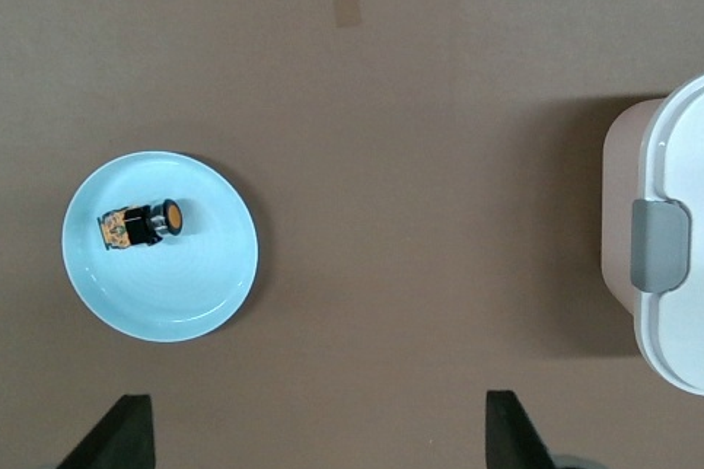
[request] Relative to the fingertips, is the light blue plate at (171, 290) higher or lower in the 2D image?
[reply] higher
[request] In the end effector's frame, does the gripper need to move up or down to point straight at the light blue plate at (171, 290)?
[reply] down
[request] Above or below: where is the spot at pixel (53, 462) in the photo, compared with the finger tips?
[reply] below
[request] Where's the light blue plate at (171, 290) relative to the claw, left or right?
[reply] left
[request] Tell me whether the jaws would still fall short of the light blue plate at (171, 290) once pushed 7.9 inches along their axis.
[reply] yep
